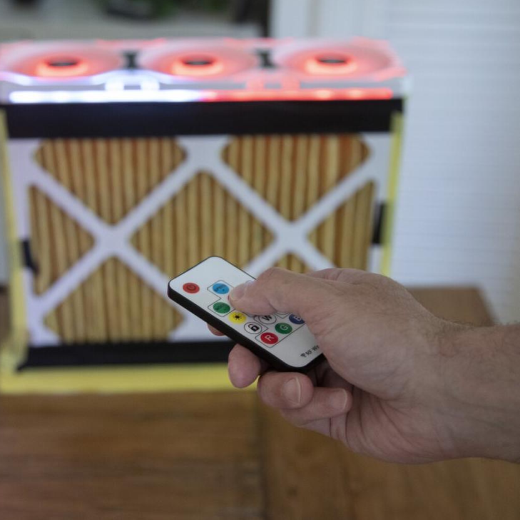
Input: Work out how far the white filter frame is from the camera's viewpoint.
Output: 1.3 m.
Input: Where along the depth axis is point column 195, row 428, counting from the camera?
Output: 1.3 m.
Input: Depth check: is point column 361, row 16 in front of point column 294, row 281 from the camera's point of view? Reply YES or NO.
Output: NO.
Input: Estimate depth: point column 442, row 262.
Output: 1.8 m.
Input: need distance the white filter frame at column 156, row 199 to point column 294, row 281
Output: 0.3 m.
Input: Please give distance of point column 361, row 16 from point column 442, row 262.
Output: 0.4 m.
